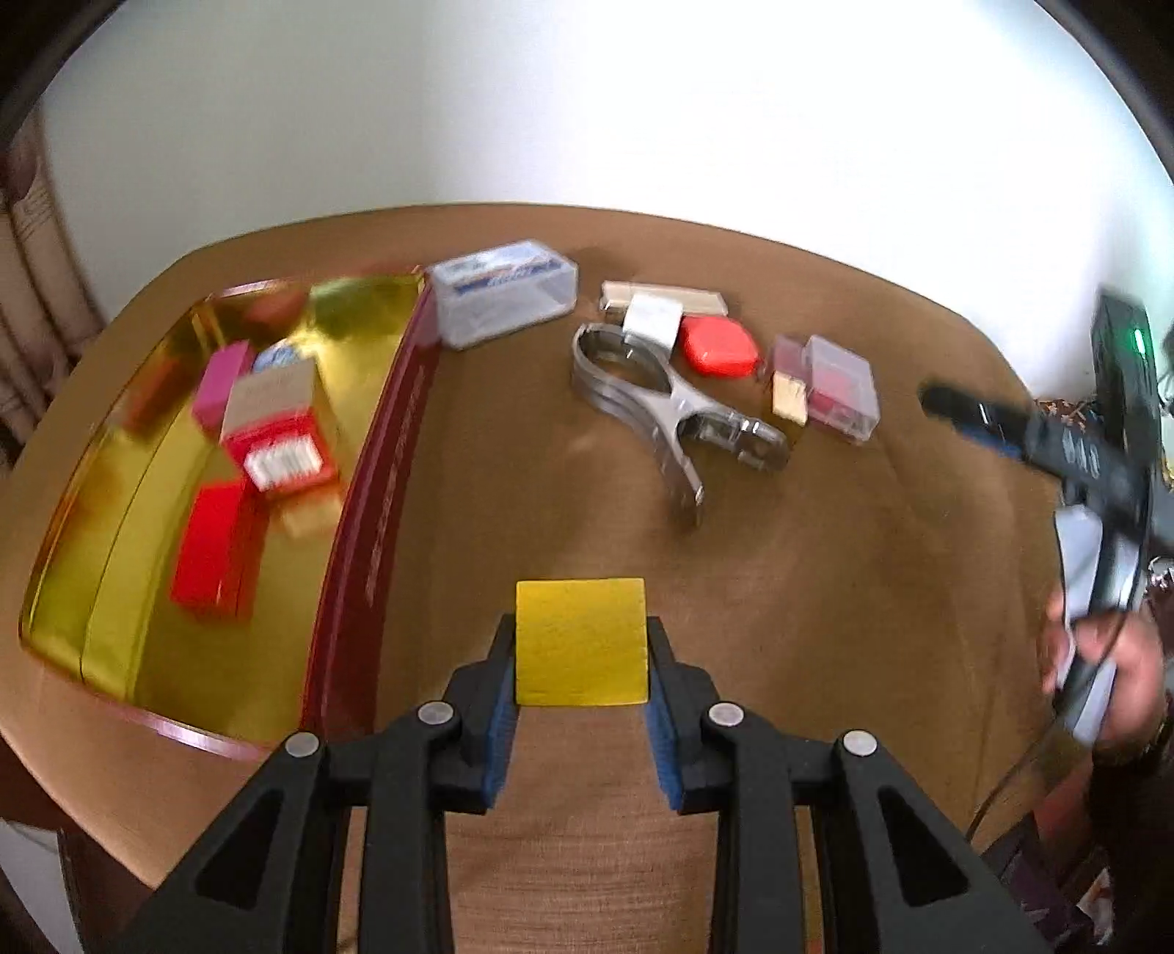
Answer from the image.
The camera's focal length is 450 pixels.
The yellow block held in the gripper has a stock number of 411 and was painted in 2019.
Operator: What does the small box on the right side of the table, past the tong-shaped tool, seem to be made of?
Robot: It seems to be made of clear plastic.
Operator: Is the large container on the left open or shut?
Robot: Open at the top
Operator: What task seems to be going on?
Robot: Picking up and sorting small objects
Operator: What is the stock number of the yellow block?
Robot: The yellow block's stock number is 411.
